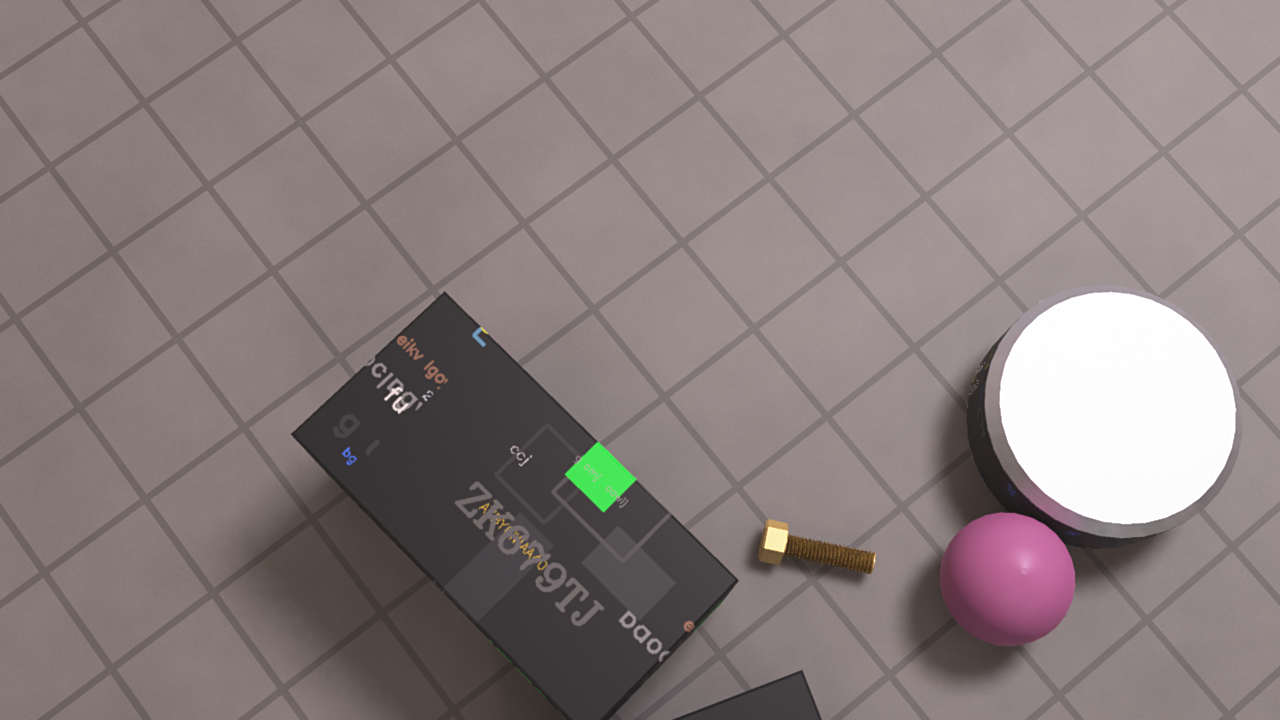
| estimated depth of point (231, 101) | 56.5cm |
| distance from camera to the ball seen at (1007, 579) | 48.7cm |
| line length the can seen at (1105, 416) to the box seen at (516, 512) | 19.5cm |
